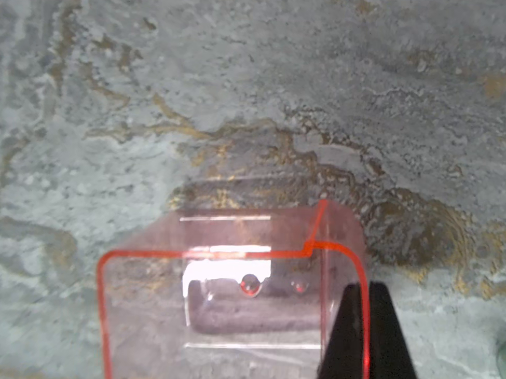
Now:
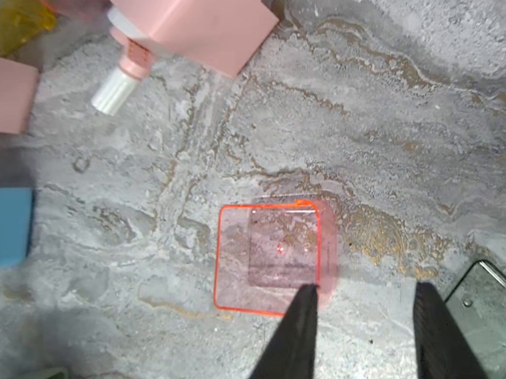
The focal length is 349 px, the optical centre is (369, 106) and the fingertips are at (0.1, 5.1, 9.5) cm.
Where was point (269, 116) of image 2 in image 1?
[187, 2]
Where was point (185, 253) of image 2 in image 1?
[24, 285]
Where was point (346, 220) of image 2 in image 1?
[366, 216]
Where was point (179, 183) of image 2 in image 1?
out of view
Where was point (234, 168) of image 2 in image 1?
[113, 117]
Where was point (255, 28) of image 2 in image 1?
out of view
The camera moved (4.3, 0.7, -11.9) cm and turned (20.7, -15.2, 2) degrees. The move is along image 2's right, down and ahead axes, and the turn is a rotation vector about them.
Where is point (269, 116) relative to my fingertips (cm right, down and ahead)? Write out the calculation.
In image 1: (187, 2)
Lens distortion: small
With the camera's turn undone = (187, 2) rotated by (-20.7, 15.2, -2) degrees = (296, 139)
Shift in x = 296 - 269 = 27 px
Pixels from centre = 296 - 369 = -73 px
Depth = (focal length · move right - pixels from centre · move ahead) / shift = (349 · 4.3 - (-73) · (-11.9)) / 27 = (1500.7 - 868.7) / 27 = 632 / 27 = 23.4 cm
Right of the camera = (x - centre x) · depth / focal length = (269 - 369) · 23.4 / 349 = -6.7 cm
Down from the camera = (y - centre y) · depth / focal length = (116 - 106) · 23.4 / 349 = 0.7 cm
Offset = (right, down, depth) - fingertips = (-6.7, 0.7, 23.4) - (0.1, 5.1, 9.5) = (-6.8, -4.4, 13.9) cm
Is that point where the fingertips would close? no
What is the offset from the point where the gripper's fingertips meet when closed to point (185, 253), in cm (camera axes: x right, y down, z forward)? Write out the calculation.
In image 1: (24, 285)
Lens distortion: small
With the camera's turn undone = (24, 285) rotated by (-20.7, 15.2, -2) degrees = (117, 432)
Shift in y = 432 - 253 = 179 px
Pixels from centre = 432 - 106 = 326 px
Depth = (focal length · move down - pixels from centre · move ahead) / shift = (349 · 0.7 - 326 · (-11.9)) / 179 = (244.3 - (-3879.4)) / 179 = 4123.7 / 179 = 23.0 cm
Right of the camera ≈ -12.2 cm
Down from the camera ≈ 9.1 cm
Offset = (right, down, depth) - fingertips = (-12.2, 9.1, 23.0) - (0.1, 5.1, 9.5) = (-12.3, 4.0, 13.5) cm
Is that point where the fingertips would close? no
